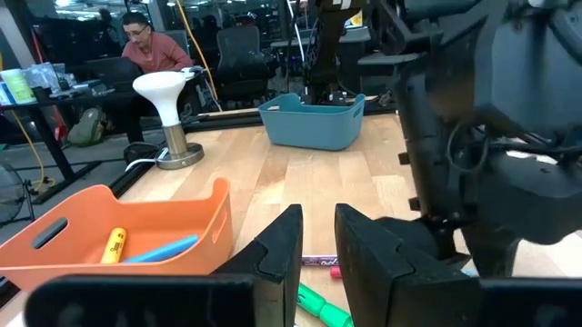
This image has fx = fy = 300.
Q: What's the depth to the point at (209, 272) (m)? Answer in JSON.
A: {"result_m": 0.278}
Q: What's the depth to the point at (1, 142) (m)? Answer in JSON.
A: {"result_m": 3.544}
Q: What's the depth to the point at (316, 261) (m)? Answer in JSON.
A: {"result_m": 0.318}
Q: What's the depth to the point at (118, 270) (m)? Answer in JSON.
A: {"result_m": 0.235}
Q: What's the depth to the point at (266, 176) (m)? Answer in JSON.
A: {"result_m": 0.519}
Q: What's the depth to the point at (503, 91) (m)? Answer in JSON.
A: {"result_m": 0.143}
